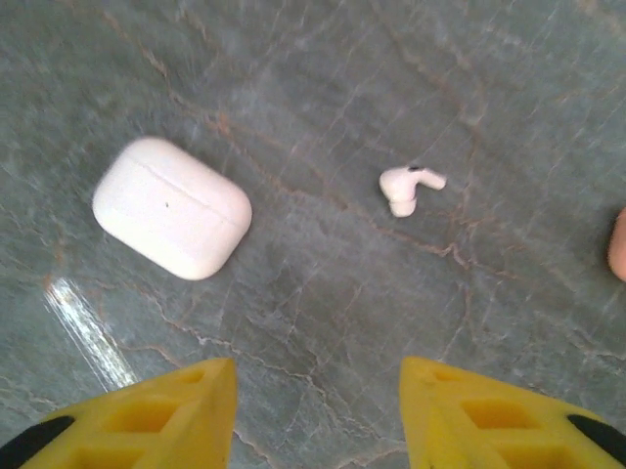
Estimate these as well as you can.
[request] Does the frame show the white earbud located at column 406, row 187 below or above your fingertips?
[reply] Above.
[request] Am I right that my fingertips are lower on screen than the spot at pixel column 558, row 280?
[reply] Yep.
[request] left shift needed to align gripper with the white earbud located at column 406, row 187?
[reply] Nope.
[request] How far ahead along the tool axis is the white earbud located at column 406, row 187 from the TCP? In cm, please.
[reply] 9.4 cm.
